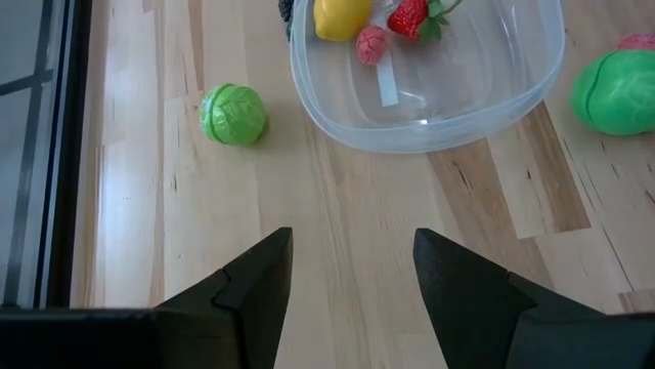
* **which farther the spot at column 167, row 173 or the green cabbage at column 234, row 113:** The spot at column 167, row 173.
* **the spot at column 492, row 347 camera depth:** 66 mm.
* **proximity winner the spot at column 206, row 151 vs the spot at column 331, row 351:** The spot at column 331, row 351.
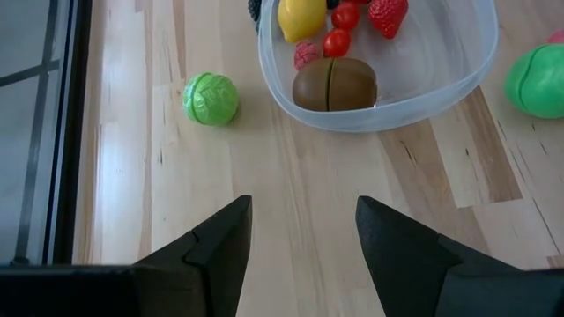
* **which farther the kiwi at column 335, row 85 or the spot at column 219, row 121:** The spot at column 219, row 121.
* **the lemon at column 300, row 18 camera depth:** 241 mm.
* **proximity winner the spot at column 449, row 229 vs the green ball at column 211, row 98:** The spot at column 449, row 229.
